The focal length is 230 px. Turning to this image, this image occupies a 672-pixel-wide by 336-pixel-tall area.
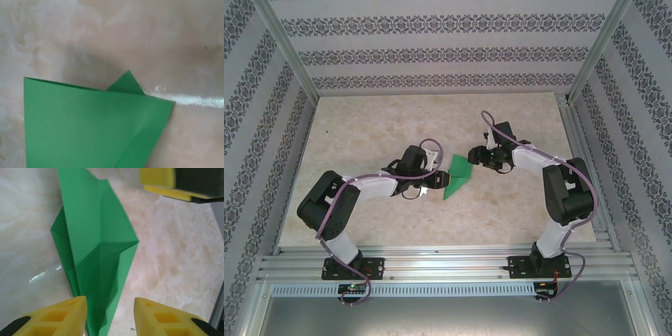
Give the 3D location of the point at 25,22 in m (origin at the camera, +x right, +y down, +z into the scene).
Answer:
(-0.070, -0.050, 0.199)

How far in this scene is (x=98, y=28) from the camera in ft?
0.515

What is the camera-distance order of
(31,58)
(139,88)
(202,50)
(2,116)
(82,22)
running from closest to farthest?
(202,50)
(139,88)
(82,22)
(31,58)
(2,116)

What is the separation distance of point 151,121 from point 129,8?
0.070m

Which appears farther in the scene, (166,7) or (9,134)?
(9,134)

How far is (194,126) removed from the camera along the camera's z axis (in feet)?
0.398

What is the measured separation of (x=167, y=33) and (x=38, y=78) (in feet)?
0.362

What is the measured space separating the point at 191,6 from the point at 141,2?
30 millimetres

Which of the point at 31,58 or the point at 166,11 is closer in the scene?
the point at 166,11

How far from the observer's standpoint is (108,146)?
15.0 centimetres

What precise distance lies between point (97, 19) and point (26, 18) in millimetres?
72

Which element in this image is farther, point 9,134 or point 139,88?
point 9,134

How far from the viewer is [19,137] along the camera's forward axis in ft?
0.679

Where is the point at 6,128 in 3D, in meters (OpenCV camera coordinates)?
(-0.097, 0.041, 0.218)

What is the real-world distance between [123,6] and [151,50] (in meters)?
0.034

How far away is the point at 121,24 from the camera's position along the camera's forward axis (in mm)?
147

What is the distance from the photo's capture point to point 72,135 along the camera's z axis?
0.544ft

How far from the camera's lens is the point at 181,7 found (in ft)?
0.414

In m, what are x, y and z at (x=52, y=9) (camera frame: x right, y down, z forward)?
(-0.044, -0.055, 0.181)

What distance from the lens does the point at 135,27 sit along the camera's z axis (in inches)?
5.58

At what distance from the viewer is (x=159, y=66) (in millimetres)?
133

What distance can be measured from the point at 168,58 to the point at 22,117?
13.8 cm

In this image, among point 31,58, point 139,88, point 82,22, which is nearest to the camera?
point 139,88
